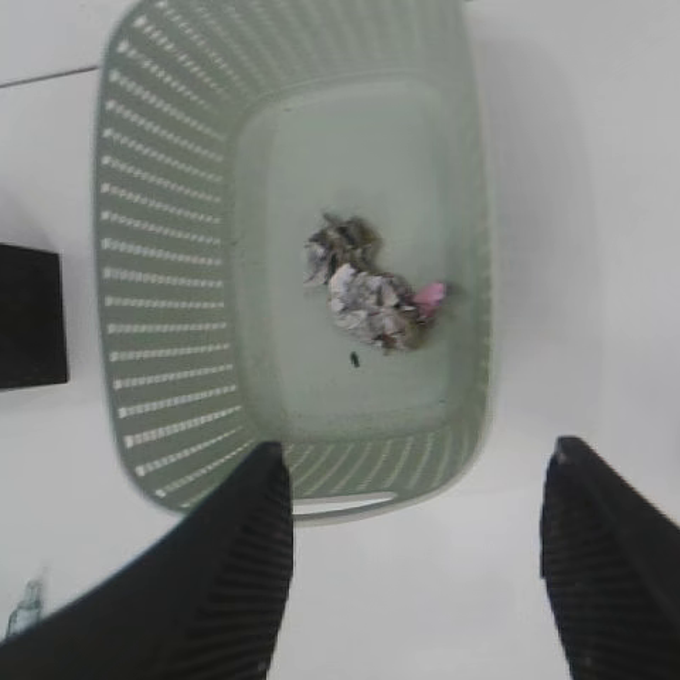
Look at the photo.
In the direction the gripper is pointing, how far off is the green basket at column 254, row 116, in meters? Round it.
The green basket at column 254, row 116: 0.27 meters.

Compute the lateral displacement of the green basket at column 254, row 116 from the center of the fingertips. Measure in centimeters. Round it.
Best guess: 8 centimeters left.

